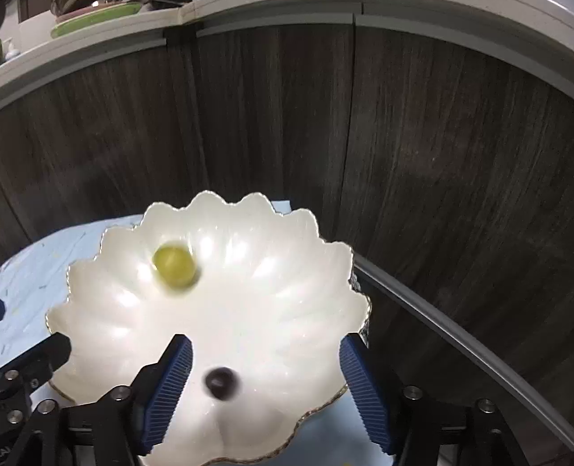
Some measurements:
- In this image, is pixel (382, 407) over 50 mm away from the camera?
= Yep
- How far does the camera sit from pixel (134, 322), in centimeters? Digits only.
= 24.3
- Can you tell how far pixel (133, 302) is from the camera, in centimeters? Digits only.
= 26.0
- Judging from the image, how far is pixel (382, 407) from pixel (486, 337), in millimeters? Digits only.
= 316
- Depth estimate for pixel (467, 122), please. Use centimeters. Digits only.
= 20.1
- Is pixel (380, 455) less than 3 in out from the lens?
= Nope
